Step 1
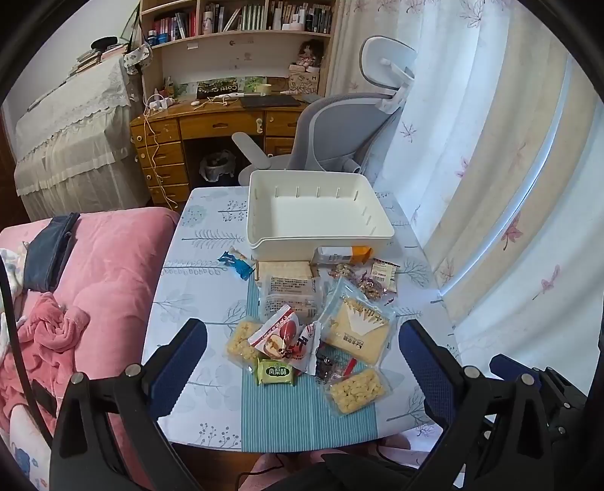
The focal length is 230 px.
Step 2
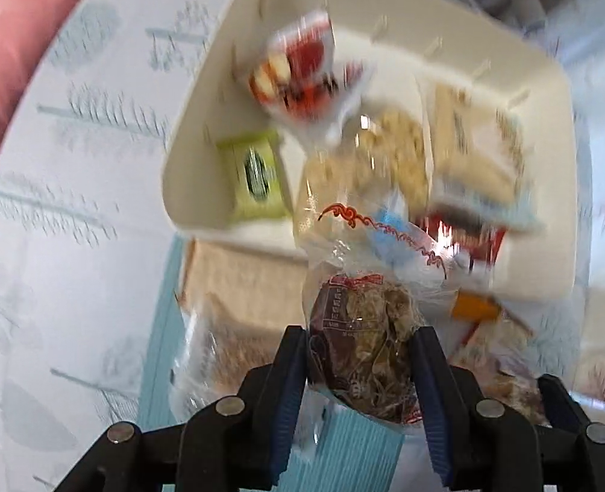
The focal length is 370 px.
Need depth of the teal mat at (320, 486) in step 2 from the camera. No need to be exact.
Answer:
Depth: 28 centimetres.
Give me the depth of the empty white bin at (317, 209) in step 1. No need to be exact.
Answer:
Its depth is about 65 centimetres.
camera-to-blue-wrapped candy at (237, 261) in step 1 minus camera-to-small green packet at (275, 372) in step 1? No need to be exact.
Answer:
Looks like 14 centimetres.
